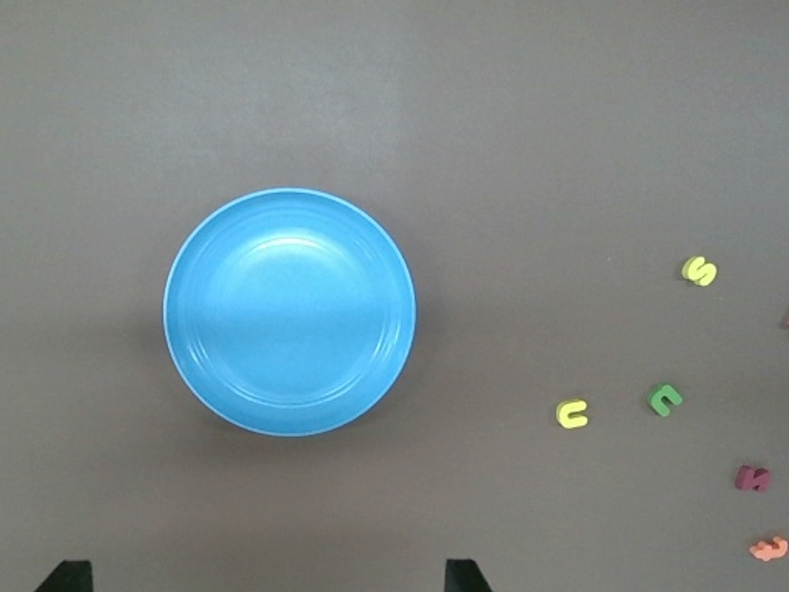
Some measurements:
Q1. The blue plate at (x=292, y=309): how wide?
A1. 195 mm

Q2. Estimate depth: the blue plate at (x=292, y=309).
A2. 481 mm

